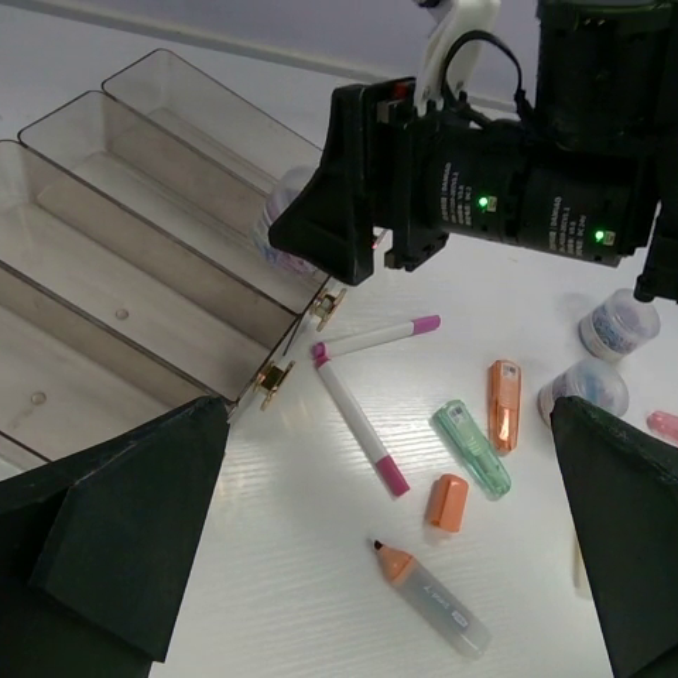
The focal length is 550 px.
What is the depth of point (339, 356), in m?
0.45
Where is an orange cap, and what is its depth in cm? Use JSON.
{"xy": [447, 500], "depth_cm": 40.9}
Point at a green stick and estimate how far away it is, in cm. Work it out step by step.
Pixel: (472, 448)
Edge pixels: (444, 405), (506, 492)
Size in pixels = sqrt((506 - 444)^2 + (492 - 405)^2) = 107 px
Physical size: about 8.5 cm
Distance from the camera = focal length * physical size / size in pixels = 550 * 8.5 / 107 = 43.7 cm
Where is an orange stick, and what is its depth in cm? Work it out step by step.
Pixel: (504, 401)
Edge pixels: (500, 453), (506, 359)
Size in pixels = sqrt((506 - 500)^2 + (453 - 359)^2) = 94 px
Physical size: about 8.6 cm
Distance from the camera = focal length * physical size / size in pixels = 550 * 8.6 / 94 = 50.3 cm
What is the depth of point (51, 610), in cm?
7.9
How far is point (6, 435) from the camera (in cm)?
32.7
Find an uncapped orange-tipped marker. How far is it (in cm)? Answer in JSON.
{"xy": [427, 595], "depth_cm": 37.5}
